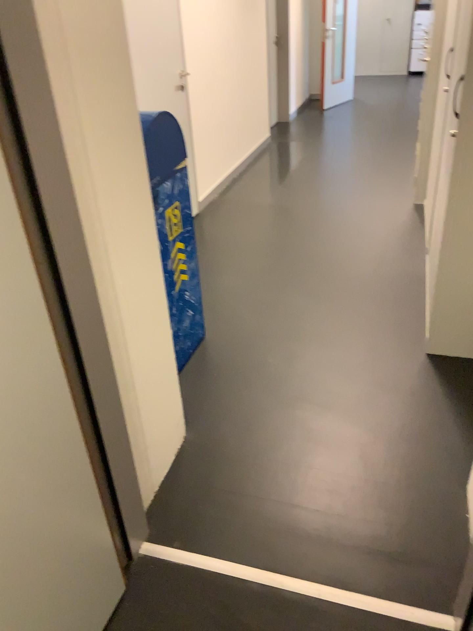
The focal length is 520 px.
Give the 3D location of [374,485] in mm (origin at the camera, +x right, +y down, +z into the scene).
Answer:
(467, 594, 1759)

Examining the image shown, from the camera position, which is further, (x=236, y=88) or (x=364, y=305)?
(x=236, y=88)

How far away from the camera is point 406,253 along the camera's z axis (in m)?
3.32

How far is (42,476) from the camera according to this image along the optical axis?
41.6 inches

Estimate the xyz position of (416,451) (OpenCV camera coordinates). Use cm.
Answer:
(65, 51, 188)

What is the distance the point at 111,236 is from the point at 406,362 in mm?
1544

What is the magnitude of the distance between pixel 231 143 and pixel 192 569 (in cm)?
390

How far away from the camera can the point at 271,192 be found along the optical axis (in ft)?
14.9

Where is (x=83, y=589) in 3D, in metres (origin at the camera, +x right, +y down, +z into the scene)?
(-0.36, 0.67, 1.26)

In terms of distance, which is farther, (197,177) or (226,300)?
(197,177)

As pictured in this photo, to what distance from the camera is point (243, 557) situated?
1.55 m

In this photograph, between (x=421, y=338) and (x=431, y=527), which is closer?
(x=431, y=527)

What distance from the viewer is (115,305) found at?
1.39 metres

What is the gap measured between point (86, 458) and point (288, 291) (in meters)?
1.95

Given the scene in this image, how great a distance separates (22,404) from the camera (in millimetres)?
980

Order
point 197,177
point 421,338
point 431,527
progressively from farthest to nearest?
point 197,177 → point 421,338 → point 431,527

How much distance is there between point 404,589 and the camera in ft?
4.74

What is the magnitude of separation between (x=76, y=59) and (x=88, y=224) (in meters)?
0.35

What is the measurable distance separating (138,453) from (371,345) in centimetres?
136

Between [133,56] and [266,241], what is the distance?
56.3 inches

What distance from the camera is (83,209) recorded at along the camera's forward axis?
115 centimetres

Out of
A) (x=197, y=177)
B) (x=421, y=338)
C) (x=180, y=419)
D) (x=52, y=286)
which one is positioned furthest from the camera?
(x=197, y=177)

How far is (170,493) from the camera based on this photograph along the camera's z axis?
5.81 ft
